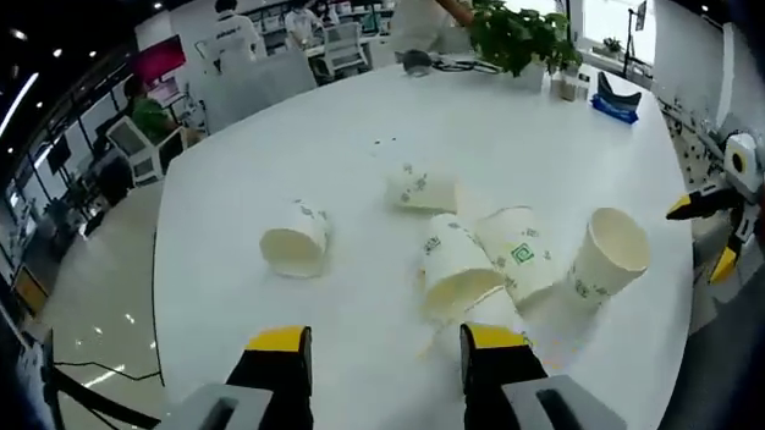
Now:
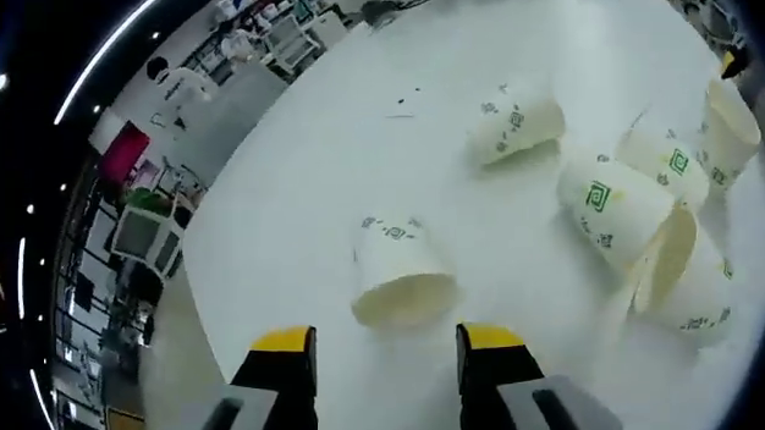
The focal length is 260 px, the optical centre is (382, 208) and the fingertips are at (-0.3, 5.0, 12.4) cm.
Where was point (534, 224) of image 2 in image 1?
[398, 255]
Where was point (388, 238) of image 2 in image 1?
[299, 211]
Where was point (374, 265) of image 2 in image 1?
[282, 219]
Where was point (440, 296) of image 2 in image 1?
[314, 263]
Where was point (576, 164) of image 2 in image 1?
[435, 223]
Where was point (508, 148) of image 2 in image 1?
[410, 201]
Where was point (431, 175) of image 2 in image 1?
[359, 198]
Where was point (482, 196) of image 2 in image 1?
[380, 224]
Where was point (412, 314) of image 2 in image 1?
[292, 266]
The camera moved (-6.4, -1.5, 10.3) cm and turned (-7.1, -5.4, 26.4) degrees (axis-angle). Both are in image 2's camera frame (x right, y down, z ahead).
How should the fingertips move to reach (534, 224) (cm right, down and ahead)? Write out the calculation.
In image 1: (398, 255)
Lens distortion: too large to triangulate
Depth by eye ≈ 18.4 cm
Right of the camera ≈ 12.3 cm
Down from the camera ≈ 1.3 cm
From the fingertips = (right, down, depth) - fingertips = (12.3, 1.3, 18.4) - (-0.3, 5.0, 12.4) = (12.6, -3.7, 6.0) cm
Between the fingers? no
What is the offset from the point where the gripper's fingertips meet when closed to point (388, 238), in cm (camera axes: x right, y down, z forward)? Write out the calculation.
In image 1: (299, 211)
Lens distortion: too large to triangulate
Depth by eye ≈ 16.9 cm
Right of the camera = (x - centre x) * depth / focal length = (388 - 382) * 16.9 / 260 = 0.4 cm
Down from the camera = (y - centre y) * depth / focal length = (238 - 208) * 16.9 / 260 = 1.9 cm
From the fingertips = (right, down, depth) - fingertips = (0.4, 1.9, 16.9) - (-0.3, 5.0, 12.4) = (0.7, -3.1, 4.5) cm
Between the fingers? no
